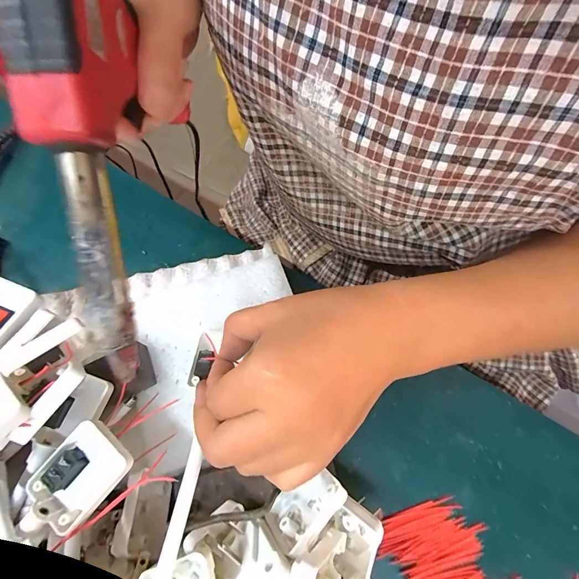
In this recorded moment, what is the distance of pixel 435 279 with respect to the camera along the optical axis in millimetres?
197

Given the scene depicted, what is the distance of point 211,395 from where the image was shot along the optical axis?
0.18 m

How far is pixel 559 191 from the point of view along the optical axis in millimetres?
146

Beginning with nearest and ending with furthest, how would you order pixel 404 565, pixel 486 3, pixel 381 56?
pixel 486 3
pixel 381 56
pixel 404 565

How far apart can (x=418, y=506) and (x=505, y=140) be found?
0.777ft

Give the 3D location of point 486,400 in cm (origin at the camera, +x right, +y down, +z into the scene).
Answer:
(15.1, 8.5, 25.9)

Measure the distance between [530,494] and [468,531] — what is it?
51 millimetres

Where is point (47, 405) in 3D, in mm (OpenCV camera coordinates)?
(-135, 65, 188)

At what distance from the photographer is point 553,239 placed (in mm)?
205

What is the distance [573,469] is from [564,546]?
50mm

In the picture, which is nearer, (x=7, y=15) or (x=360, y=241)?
(x=7, y=15)

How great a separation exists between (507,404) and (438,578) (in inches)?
5.07

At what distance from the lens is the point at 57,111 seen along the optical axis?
0.396ft

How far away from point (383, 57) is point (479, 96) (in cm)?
4.0

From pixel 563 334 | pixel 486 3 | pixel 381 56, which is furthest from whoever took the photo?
pixel 563 334

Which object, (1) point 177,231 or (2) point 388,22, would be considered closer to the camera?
(2) point 388,22

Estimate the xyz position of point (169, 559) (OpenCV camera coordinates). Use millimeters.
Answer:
(-60, 135, 169)

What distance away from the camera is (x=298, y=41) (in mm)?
150

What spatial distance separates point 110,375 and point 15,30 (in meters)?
0.20

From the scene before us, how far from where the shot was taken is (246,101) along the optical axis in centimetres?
20.3

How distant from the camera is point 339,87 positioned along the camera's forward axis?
0.15 meters

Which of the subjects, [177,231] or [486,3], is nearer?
[486,3]

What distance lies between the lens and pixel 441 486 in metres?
0.24
